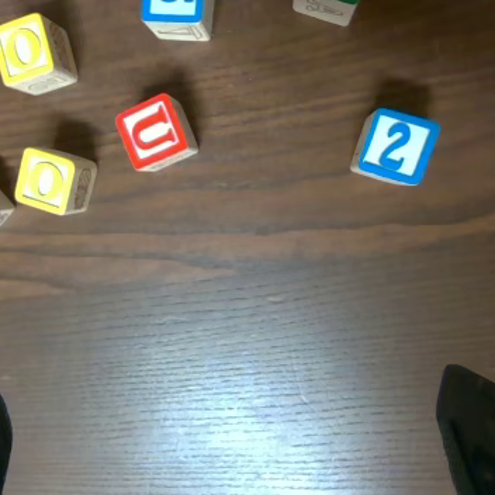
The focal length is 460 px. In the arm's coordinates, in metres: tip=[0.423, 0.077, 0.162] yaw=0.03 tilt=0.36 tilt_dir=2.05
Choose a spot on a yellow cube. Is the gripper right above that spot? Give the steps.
Yellow cube: at (31, 42)
Where the gripper would land: (258, 282)
Error right in the picture: about -0.114 m
Error up in the picture: about 0.125 m
Picture right, in the arm's axes = (cos(yaw), sin(yaw)) = (cos(0.03), sin(0.03)) = (1.000, 0.030)
Picture up, in the arm's axes = (-sin(yaw), cos(yaw)) = (-0.030, 1.000)
Move = error right * picture right + error up * picture up = -0.114 * (1.000, 0.030) + 0.125 * (-0.030, 1.000) = (-0.118, 0.122) m
Goal = tip + move = (0.423, 0.077) + (-0.118, 0.122) = (0.305, 0.199) m
Length of the move = sqrt((-0.118)^2 + 0.122^2) = 0.170 m
Lined up (within 0.02 m)? 0.170 >= 0.02, so no
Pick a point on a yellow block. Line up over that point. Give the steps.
Yellow block: at (47, 168)
Where the gripper would land: (258, 282)
Error right in the picture: about -0.109 m
Error up in the picture: about 0.062 m
Picture right, in the arm's axes = (cos(yaw), sin(yaw)) = (cos(0.03), sin(0.03)) = (1.000, 0.030)
Picture up, in the arm's axes = (-sin(yaw), cos(yaw)) = (-0.030, 1.000)
Move = error right * picture right + error up * picture up = -0.109 * (1.000, 0.030) + 0.062 * (-0.030, 1.000) = (-0.111, 0.059) m
Goal = tip + move = (0.423, 0.077) + (-0.111, 0.059) = (0.312, 0.136) m
Length of the move = sqrt((-0.111)^2 + 0.059^2) = 0.126 m
Already lined up (within 0.02 m)? 0.126 >= 0.02, so no
